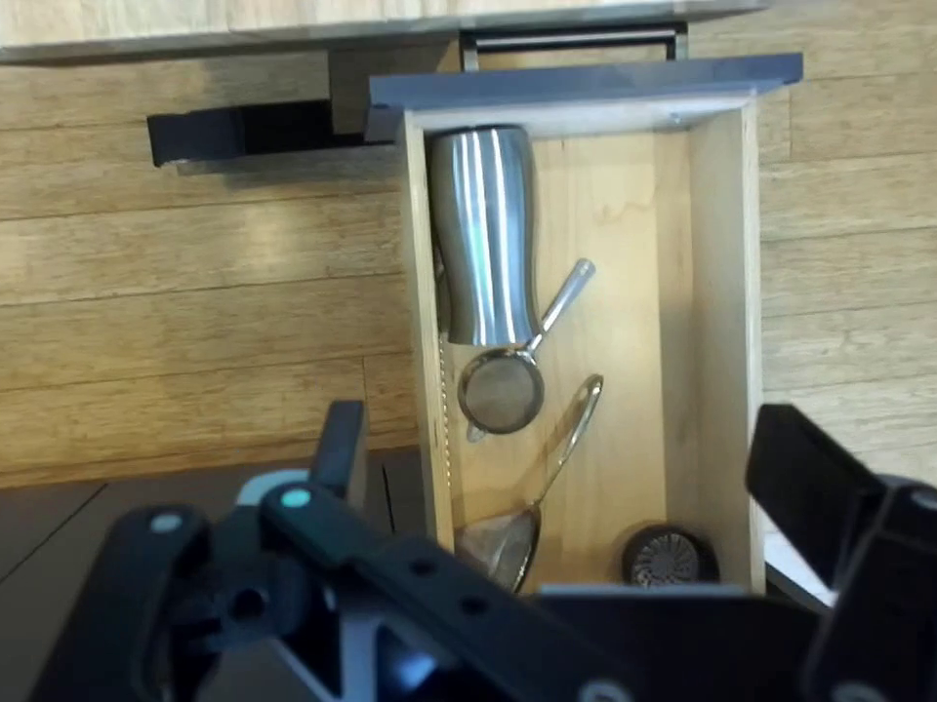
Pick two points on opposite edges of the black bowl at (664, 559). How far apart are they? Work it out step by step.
Physical size ≈ 8.5 cm
Edge pixels: (622, 555), (715, 555)
Apparent size = 715 − 622 = 93 px
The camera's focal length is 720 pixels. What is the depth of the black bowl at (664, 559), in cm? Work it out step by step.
Depth = focal length × physical size / apparent size = 720 × 8.5 / 93 = 65.8 cm
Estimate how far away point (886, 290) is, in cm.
127.7
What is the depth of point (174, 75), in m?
1.254
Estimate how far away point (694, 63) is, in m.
0.535
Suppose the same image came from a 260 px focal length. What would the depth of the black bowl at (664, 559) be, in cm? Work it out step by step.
Depth = focal length × physical size / apparent size = 260 × 8.5 / 93 = 23.8 cm
